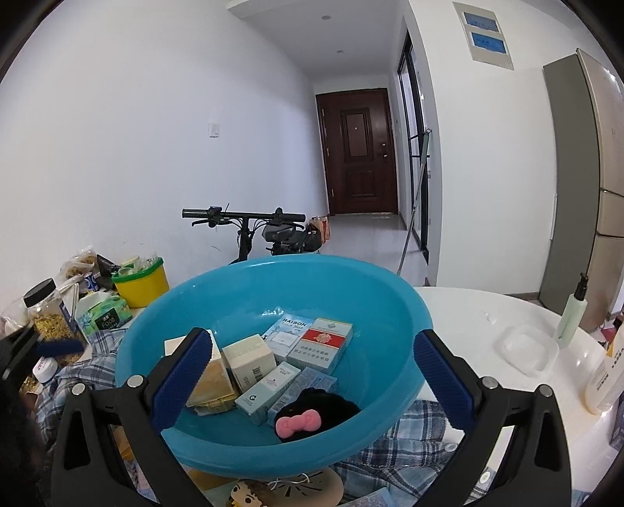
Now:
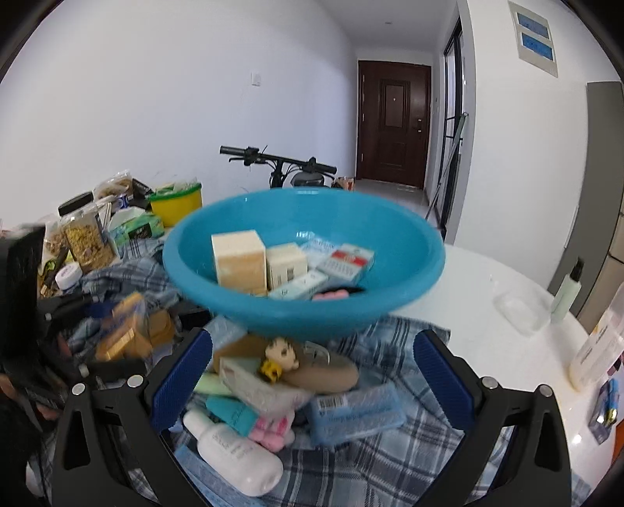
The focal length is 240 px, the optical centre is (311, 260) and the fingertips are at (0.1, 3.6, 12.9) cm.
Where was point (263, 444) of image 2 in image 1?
out of view
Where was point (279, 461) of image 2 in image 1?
out of view
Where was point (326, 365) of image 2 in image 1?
[301, 498]
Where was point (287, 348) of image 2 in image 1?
[251, 497]
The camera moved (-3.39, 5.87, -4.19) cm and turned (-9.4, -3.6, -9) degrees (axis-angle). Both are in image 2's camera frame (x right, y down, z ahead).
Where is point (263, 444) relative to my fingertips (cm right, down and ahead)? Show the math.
Same point in image 1: out of view, so can't triangulate
Depth ≈ 13.1 cm
Right of the camera ≈ -3.4 cm
Down from the camera ≈ 13.1 cm
Offset = (right, down, depth) − fingertips = (-3.4, 13.1, 13.1) − (0.1, 3.6, 12.9) = (-3.5, 9.5, 0.2) cm
Is that point where the fingertips would close? no
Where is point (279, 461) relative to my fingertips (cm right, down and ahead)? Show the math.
Same point in image 1: out of view, so can't triangulate
Depth ≈ 11.8 cm
Right of the camera ≈ -2.1 cm
Down from the camera ≈ 13.6 cm
Offset = (right, down, depth) − fingertips = (-2.1, 13.6, 11.8) − (0.1, 3.6, 12.9) = (-2.2, 10.0, -1.1) cm
Is that point where the fingertips would close? no
